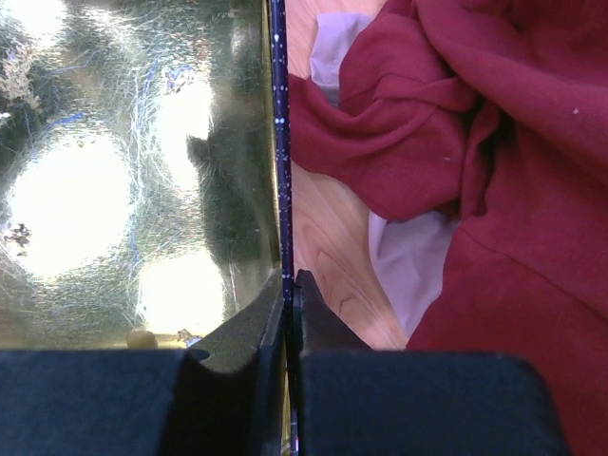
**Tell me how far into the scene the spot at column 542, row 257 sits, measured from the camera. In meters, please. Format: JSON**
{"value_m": 0.158}

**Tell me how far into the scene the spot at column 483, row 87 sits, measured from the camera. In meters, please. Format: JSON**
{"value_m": 0.181}

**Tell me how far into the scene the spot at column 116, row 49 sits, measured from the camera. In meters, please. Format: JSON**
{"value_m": 0.135}

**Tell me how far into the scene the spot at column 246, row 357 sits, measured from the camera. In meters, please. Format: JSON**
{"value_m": 0.071}

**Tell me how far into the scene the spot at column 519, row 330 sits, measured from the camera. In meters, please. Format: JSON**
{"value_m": 0.164}

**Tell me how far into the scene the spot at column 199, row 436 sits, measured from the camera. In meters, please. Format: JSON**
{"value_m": 0.040}

